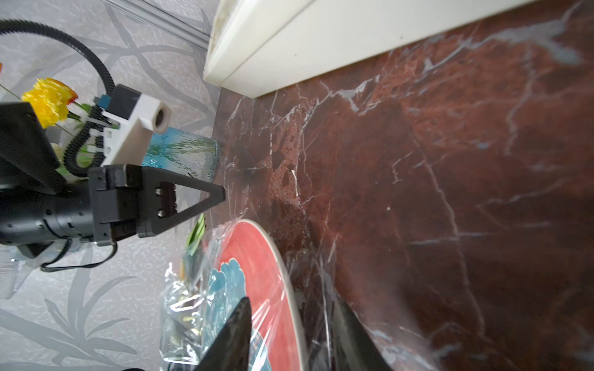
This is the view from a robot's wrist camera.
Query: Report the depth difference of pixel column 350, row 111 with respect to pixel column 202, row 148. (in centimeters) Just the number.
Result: -34.7
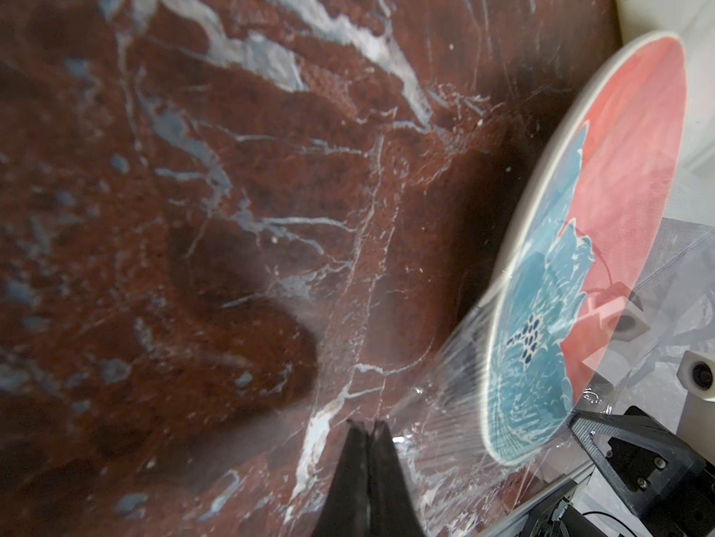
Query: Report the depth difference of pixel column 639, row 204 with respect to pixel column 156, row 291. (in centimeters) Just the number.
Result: 12.1
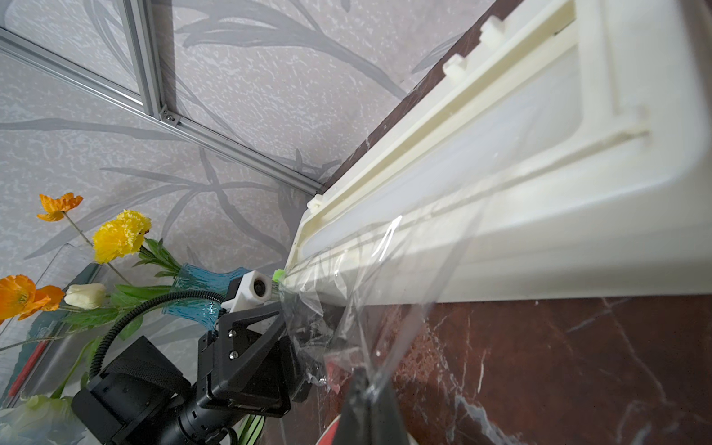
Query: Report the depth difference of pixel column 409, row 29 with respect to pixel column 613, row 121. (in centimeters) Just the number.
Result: 31.9
